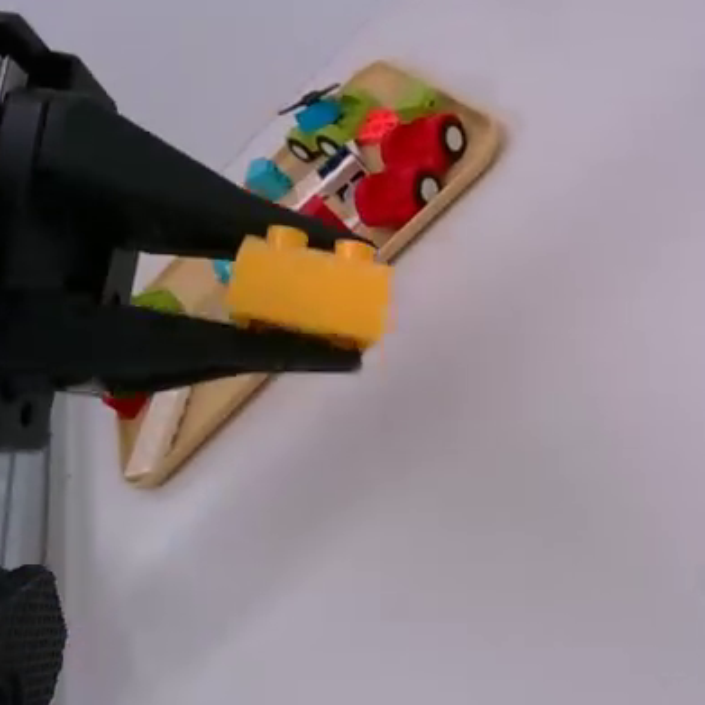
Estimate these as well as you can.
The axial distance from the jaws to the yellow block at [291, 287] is 2.7 inches.
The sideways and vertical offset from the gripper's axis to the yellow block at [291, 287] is 0.8 inches left and 0.7 inches up.
